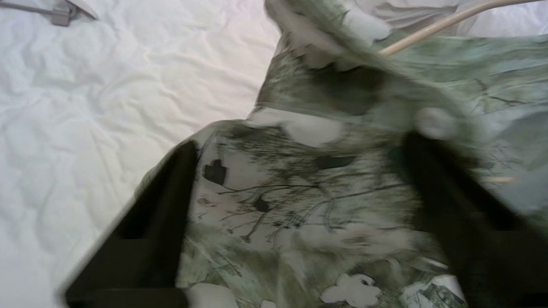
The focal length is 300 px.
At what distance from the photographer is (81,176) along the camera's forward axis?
426mm

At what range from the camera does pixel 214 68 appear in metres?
0.58

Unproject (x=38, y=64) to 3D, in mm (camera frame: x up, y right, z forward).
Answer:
(156, -411, 514)

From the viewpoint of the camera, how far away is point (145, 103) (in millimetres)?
512

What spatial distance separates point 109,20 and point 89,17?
3.7cm

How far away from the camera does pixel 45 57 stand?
525 mm

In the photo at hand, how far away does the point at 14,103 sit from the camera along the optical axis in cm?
46.7

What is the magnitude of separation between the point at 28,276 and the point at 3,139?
213 millimetres

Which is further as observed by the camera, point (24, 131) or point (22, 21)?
point (22, 21)

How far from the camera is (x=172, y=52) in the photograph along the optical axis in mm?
581

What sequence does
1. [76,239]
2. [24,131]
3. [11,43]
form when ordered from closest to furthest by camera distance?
[76,239]
[24,131]
[11,43]

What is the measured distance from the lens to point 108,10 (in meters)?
0.62

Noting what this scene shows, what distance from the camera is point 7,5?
0.57 m

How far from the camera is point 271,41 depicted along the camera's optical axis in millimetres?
649

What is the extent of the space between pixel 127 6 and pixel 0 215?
18.54 inches

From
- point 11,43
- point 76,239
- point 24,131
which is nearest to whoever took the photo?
point 76,239

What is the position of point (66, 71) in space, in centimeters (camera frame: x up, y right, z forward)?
(14.5, -36.5, 51.7)

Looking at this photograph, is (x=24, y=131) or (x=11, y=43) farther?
(x=11, y=43)

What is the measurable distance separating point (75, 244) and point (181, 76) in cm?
32.5

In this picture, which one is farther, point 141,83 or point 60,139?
point 141,83

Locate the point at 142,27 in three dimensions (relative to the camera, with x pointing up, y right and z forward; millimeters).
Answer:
(259, -269, 607)

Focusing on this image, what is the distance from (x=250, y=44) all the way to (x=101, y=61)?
0.29 metres

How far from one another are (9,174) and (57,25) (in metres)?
0.33
